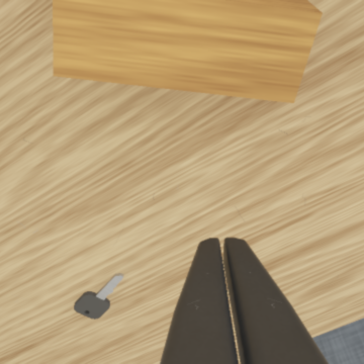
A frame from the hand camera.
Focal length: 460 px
What's the camera depth reading for the key at (97, 300)?
33.2 cm.
Could you figure out which of pixel (285, 266) and the block at (187, 45) is farther away?
Pixel (285, 266).
Estimate, in the real 3D scene, the distance from pixel (85, 57) to the block at (187, 45).
4.3 cm.
